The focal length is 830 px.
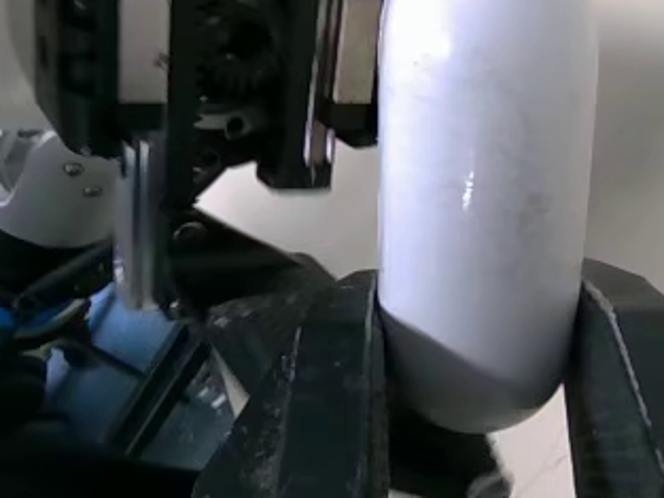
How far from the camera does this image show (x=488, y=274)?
7.8 cm

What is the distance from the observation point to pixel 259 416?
2.78 inches

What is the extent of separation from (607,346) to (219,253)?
0.289ft

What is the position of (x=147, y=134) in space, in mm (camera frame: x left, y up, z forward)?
(30, 19, 136)

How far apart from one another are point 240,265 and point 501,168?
0.081 meters

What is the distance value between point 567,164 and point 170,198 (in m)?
0.080

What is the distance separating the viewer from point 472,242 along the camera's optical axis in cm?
7.7

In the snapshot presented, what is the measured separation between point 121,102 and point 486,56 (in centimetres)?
7.4

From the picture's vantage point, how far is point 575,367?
0.084 meters

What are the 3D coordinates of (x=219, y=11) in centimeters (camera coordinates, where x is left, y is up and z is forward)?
(1.8, 3.8, 13.4)

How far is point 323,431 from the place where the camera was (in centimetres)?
6.7

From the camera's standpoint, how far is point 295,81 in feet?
0.462

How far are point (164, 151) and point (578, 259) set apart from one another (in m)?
0.076

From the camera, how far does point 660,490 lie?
6.1 centimetres

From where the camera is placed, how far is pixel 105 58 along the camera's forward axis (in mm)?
128

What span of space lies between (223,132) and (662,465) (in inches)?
3.98

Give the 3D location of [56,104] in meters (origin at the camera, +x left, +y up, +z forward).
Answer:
(0.045, 0.024, 0.138)

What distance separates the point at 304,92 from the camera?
14.2 centimetres
